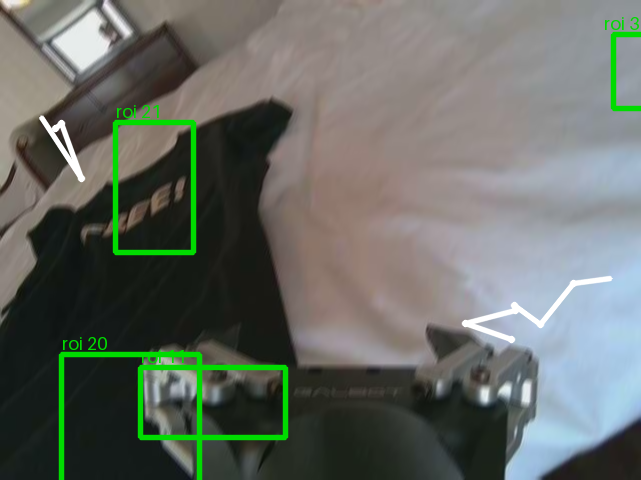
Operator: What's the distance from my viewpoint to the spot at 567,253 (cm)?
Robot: 22.8
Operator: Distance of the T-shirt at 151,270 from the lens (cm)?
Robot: 41.3
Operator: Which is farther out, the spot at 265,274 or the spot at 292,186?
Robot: spot at 292,186
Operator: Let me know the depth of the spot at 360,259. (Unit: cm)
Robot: 29.1
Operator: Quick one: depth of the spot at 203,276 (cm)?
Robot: 33.9
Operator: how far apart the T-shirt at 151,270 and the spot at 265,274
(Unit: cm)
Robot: 17.1
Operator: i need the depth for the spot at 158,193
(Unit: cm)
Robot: 56.8
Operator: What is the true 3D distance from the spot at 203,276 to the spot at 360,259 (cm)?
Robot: 13.9
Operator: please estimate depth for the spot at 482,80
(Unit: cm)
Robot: 33.3
